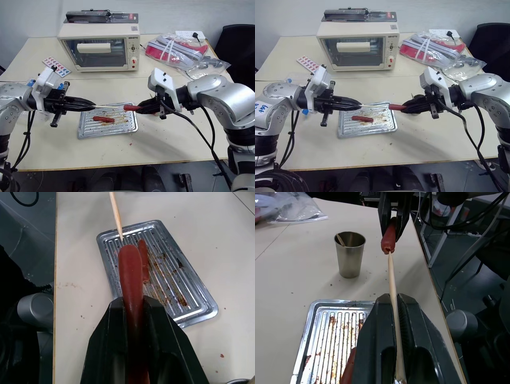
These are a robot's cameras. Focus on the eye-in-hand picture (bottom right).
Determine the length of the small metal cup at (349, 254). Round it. 9 centimetres
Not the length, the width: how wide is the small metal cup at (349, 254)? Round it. 5 centimetres
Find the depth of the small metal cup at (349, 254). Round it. 29 centimetres
